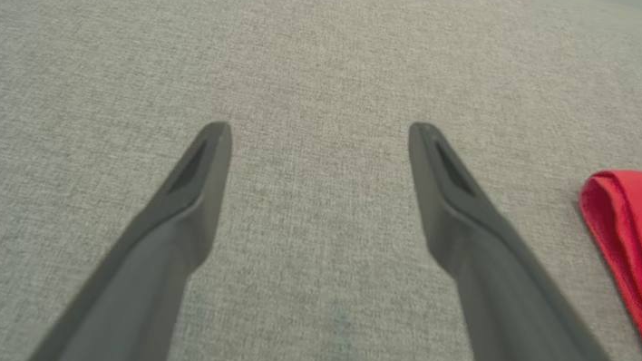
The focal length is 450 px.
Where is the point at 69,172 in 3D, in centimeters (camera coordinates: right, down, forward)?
(-9.7, -0.3, 16.7)

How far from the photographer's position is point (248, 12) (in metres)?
0.247

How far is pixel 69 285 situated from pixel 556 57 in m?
0.294

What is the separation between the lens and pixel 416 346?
0.158 metres

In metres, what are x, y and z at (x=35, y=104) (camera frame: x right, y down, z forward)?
(-0.124, -0.033, 0.182)

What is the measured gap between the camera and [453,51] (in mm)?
260

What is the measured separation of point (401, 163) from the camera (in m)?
0.200

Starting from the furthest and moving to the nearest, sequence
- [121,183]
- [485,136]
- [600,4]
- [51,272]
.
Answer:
1. [600,4]
2. [485,136]
3. [121,183]
4. [51,272]

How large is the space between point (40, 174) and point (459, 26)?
0.833ft

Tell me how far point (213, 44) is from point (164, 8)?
0.044 m

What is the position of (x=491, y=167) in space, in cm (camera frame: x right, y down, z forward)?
(8.0, -0.7, 20.9)

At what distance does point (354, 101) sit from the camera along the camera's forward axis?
0.218 metres

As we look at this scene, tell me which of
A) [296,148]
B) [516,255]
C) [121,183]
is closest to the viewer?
[516,255]

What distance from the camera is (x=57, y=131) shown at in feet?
0.576

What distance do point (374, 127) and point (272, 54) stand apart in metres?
0.069

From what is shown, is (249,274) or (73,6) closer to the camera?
(249,274)

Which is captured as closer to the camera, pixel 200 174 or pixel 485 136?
pixel 200 174

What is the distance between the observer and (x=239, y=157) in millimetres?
185

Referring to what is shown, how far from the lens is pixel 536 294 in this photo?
69 millimetres

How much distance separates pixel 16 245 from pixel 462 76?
22.5 centimetres

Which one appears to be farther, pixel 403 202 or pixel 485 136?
pixel 485 136

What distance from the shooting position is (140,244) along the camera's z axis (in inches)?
2.88
